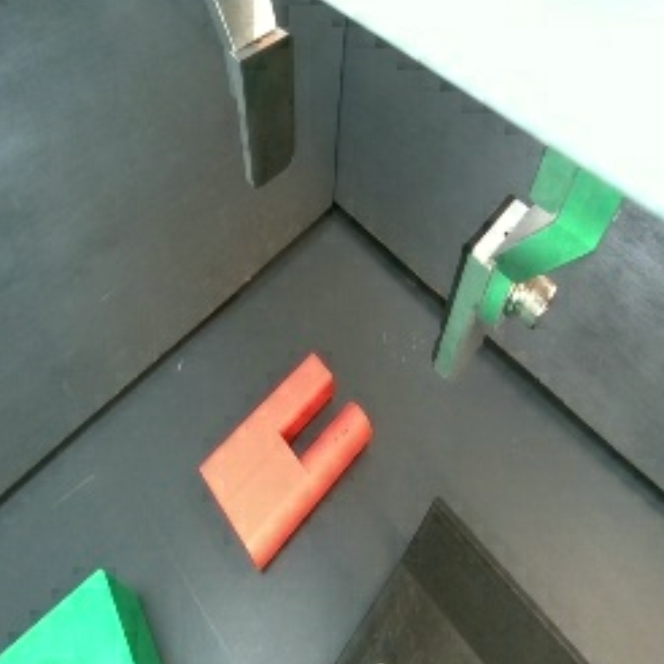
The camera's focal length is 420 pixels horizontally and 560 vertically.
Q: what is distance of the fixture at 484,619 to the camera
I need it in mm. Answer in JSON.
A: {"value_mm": 237}
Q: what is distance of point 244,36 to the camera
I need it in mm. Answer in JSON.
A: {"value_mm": 149}
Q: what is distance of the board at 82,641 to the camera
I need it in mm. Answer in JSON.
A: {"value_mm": 202}
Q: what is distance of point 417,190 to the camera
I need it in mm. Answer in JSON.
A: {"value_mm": 366}
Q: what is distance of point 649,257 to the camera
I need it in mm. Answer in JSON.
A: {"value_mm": 287}
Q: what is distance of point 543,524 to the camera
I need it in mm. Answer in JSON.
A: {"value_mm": 281}
